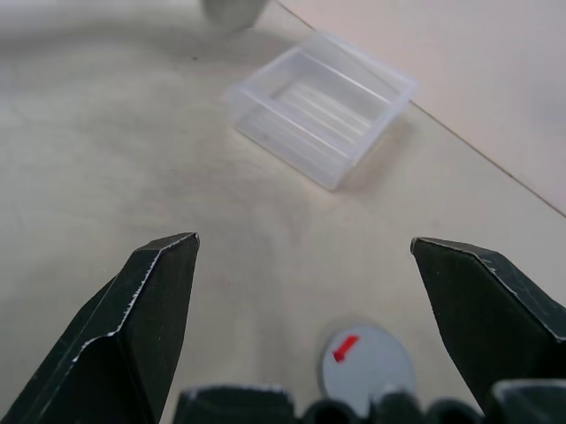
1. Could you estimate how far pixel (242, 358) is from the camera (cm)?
17.5
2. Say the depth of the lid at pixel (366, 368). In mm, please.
179
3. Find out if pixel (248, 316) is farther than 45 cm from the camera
No
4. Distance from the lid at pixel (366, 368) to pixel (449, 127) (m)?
0.233
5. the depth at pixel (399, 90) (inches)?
12.7
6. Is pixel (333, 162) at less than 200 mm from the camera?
No
